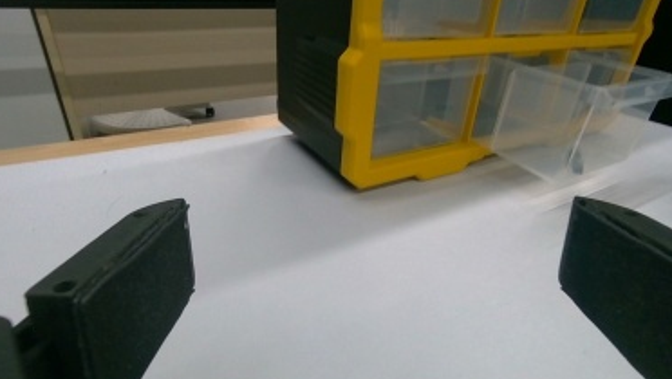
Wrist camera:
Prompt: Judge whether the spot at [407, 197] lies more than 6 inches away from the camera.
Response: Yes

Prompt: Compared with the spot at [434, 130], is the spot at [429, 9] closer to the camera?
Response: Yes

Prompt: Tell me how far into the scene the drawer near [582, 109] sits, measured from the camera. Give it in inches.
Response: 11.1 inches

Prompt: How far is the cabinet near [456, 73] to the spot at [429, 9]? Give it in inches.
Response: 2.1 inches

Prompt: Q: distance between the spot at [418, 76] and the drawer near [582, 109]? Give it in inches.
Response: 4.7 inches

